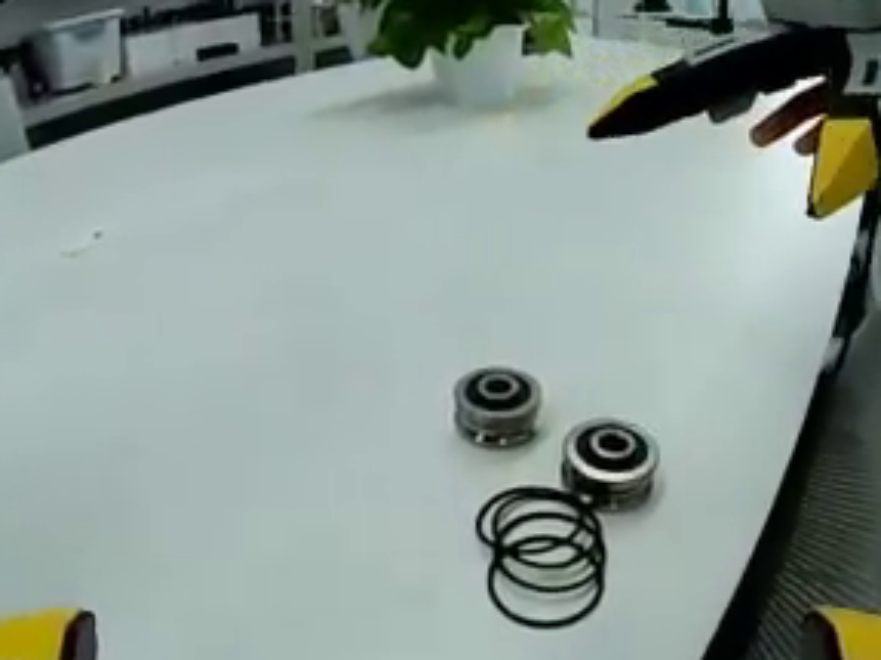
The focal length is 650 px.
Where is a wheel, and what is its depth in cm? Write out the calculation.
Pixel: (498, 400)
Edge pixels: (455, 406), (538, 406)
Apparent size = 538 - 455 = 83 px
True size ≈ 3.8 cm
Distance from the camera = focal length × true size / apparent size = 650 × 3.8 / 83 = 29.8 cm
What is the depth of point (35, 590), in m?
0.212
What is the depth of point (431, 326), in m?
0.393
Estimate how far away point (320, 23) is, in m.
2.600
